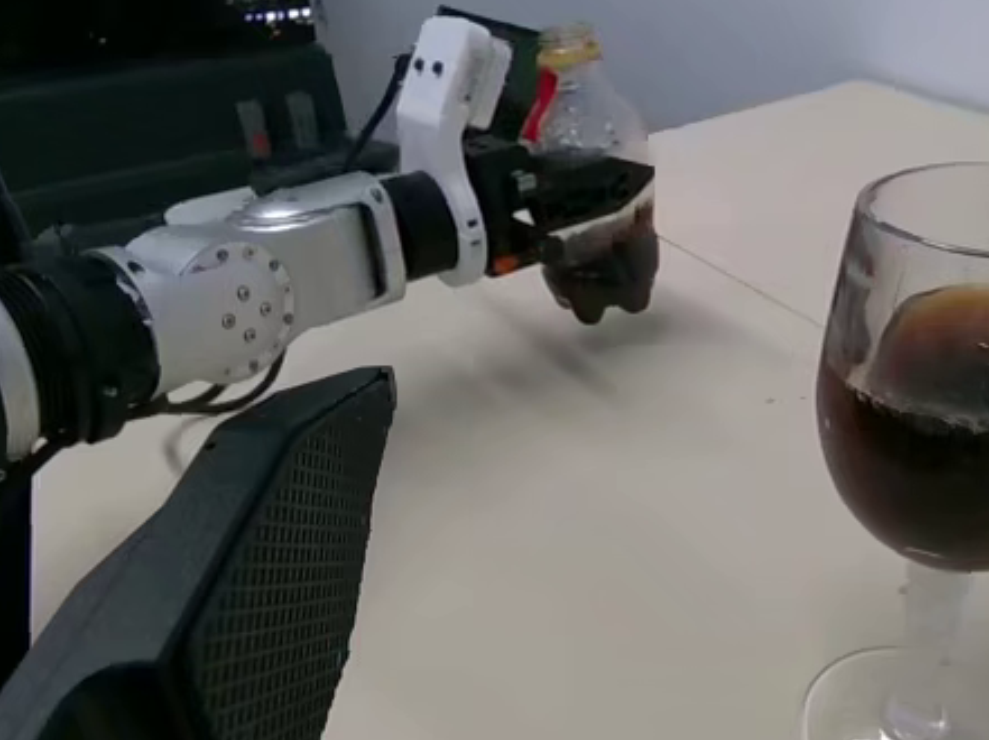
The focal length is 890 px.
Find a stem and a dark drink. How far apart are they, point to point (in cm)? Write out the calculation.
Stem: at (913, 714), depth ≈ 26.9 cm
Dark drink: at (608, 263), depth ≈ 45.1 cm
Offset in the image plane ≈ 17.4 cm
Depth offset = 45.1 − 26.9 = 18.2 cm
Total distance = √(offset in the image plane² + depth offset²) = √(17.4² + 18.2²) = 25.2 cm
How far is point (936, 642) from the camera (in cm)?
25.3
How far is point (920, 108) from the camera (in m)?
0.819
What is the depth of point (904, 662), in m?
0.263
